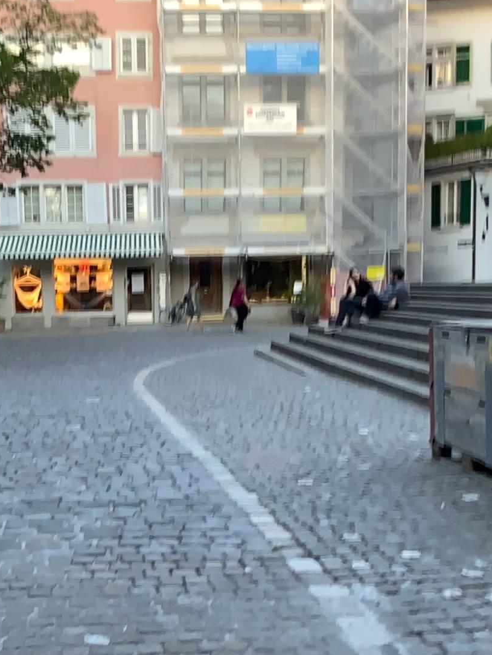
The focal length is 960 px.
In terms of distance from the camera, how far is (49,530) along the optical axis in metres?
4.61

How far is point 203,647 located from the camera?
10.7 feet

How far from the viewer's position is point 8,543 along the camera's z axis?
4.37 m

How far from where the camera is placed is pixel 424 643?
333 centimetres

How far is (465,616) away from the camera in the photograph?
3.58 metres

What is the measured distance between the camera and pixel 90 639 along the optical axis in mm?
3288

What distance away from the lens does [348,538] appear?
179 inches

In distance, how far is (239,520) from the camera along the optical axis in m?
4.83

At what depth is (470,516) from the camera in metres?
4.84
